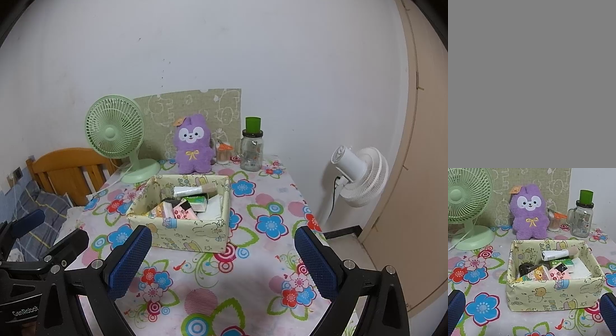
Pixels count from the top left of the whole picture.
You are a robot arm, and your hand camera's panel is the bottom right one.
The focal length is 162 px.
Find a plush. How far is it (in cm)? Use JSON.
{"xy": [529, 215], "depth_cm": 58.5}
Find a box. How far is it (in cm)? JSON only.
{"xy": [550, 295], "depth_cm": 30.0}
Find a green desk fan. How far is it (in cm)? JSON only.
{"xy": [458, 198], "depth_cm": 40.4}
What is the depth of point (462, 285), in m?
0.399
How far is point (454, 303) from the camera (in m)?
0.093
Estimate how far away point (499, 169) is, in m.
0.591
